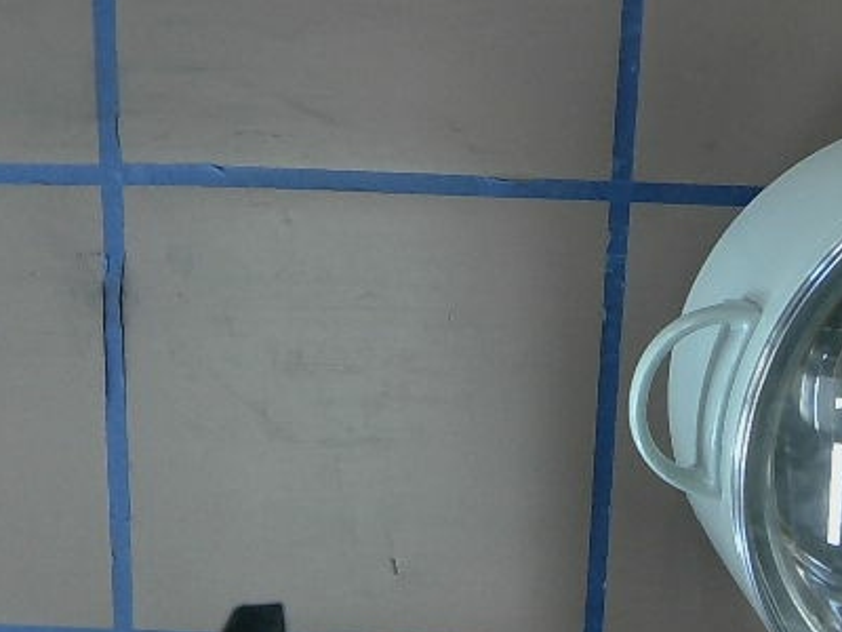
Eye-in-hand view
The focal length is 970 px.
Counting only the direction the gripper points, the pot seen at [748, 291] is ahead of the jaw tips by 20.8cm.
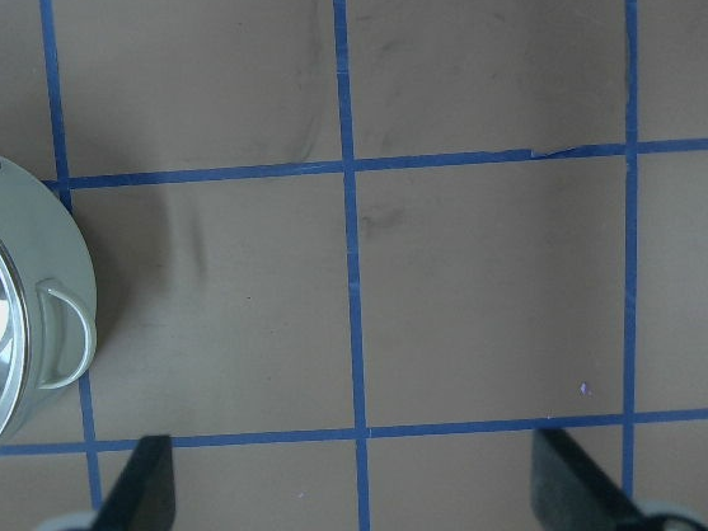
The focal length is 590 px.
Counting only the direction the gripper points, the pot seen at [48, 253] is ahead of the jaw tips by 27.5cm.
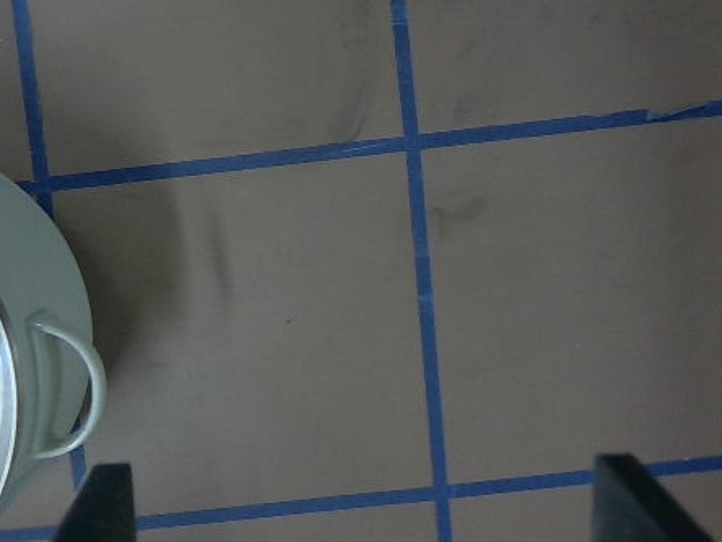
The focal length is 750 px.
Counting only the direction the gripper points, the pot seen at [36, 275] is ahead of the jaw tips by 25.3cm.
